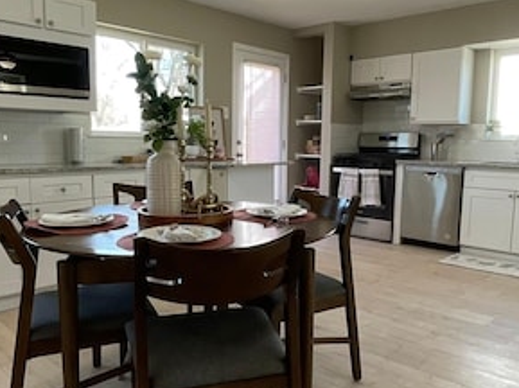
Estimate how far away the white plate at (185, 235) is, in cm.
155.2
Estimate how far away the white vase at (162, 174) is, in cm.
189.7
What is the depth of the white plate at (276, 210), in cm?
205.5
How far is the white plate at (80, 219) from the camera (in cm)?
175.5
